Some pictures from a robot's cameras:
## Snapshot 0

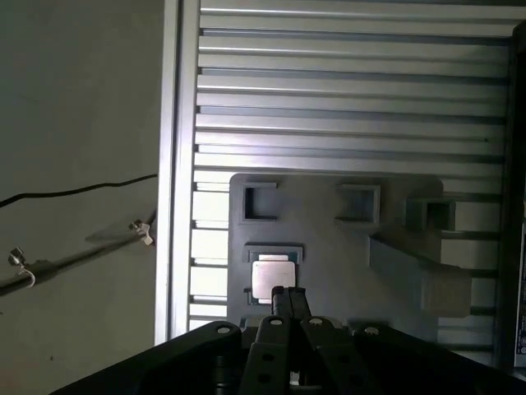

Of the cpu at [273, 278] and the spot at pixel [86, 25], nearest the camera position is the cpu at [273, 278].
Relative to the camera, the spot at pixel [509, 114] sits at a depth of 31.9 centimeters.
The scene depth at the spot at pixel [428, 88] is 32.9 centimeters.
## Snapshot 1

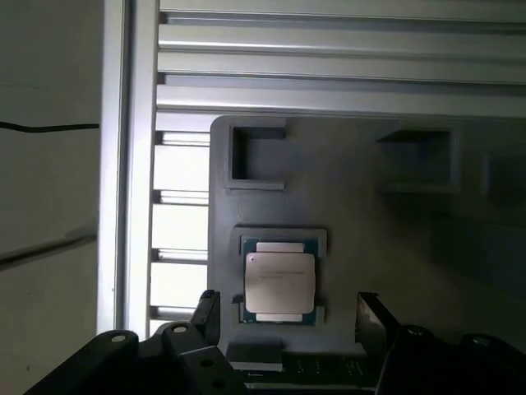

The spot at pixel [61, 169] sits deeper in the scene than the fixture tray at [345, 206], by 82.0 centimeters.
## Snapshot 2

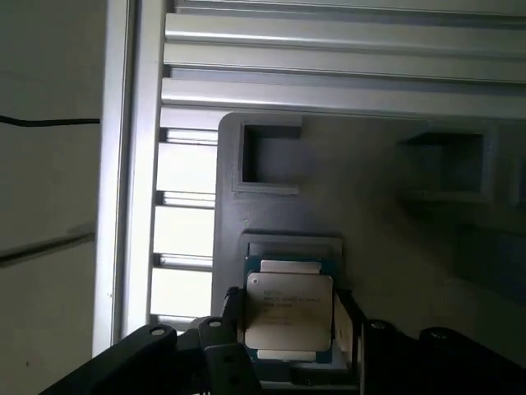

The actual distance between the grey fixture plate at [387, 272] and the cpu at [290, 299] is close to 7.3 centimeters.
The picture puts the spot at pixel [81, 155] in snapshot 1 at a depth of 102.9 centimeters.
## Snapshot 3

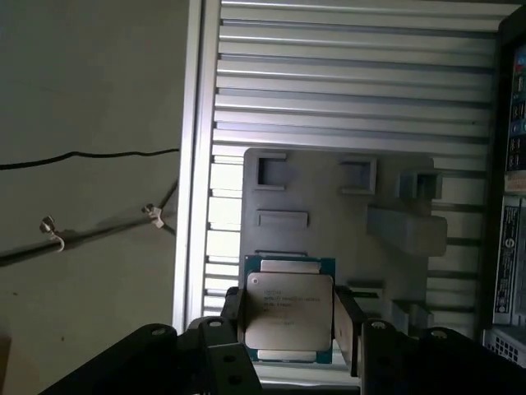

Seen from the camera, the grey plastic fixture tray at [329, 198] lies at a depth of 37.3 centimeters.
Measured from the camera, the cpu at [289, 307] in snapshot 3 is 15.7 centimeters away.
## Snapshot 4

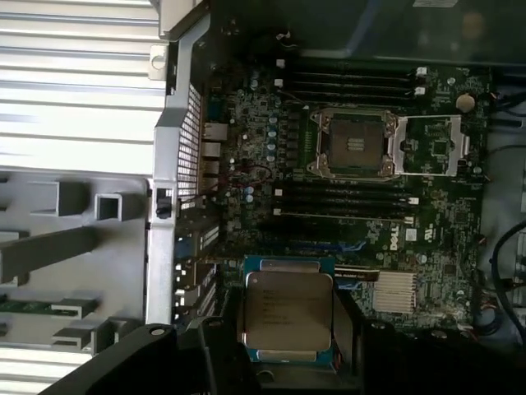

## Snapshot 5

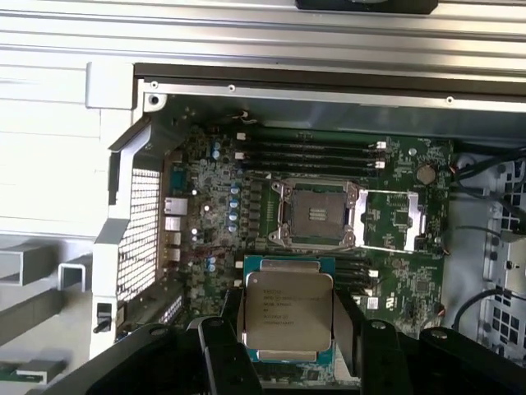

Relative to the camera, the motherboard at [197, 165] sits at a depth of 36.0 centimeters.
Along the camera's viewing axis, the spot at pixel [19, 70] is 38.5 centimeters out.
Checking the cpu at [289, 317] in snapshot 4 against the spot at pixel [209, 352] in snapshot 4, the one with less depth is the spot at pixel [209, 352] in snapshot 4.
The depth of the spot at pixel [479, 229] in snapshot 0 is 33.3 centimeters.
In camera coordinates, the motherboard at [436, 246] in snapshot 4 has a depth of 36.0 centimeters.
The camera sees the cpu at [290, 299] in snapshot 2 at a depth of 15.7 centimeters.
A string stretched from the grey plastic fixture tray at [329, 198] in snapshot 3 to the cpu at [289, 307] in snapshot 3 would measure 23.0 centimeters.
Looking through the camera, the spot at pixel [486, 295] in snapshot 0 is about 33.6 centimeters away.
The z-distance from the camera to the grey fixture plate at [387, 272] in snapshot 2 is 19.5 centimeters.
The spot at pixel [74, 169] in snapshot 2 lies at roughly 102.1 centimeters from the camera.
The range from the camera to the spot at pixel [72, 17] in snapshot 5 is 38.0 centimeters.
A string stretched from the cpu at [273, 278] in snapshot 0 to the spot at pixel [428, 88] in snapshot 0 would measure 24.8 centimeters.
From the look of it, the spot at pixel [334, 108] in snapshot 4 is 35.3 centimeters from the camera.
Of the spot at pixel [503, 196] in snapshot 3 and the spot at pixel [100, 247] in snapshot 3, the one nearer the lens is the spot at pixel [503, 196] in snapshot 3.
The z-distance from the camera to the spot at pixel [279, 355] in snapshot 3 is 15.8 centimeters.
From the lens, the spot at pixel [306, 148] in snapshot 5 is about 35.3 centimeters away.
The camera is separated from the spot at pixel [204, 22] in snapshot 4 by 22.3 centimeters.
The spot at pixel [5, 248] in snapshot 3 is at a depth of 122.6 centimeters.
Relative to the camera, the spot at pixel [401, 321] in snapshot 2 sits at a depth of 19.7 centimeters.
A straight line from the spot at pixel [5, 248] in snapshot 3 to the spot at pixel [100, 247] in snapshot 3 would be 37.2 centimeters long.
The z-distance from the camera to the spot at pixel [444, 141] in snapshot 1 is 17.6 centimeters.
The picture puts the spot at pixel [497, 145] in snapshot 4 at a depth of 36.8 centimeters.
